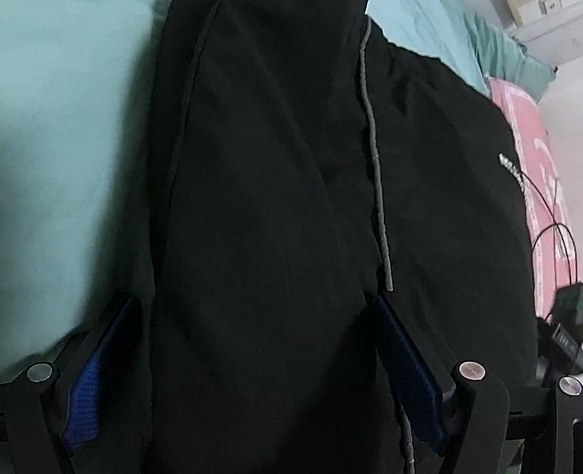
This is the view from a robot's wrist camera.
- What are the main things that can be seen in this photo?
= Black fabric, pale teal fabric, a pink patterned item, gripper fingers
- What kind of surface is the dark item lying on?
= A pale blue-green, cloth-like surface
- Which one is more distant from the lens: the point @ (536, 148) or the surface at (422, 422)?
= point @ (536, 148)
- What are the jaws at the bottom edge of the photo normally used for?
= Gripping and picking things up
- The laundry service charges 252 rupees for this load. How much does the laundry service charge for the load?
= The laundry service charges 252 rupees.
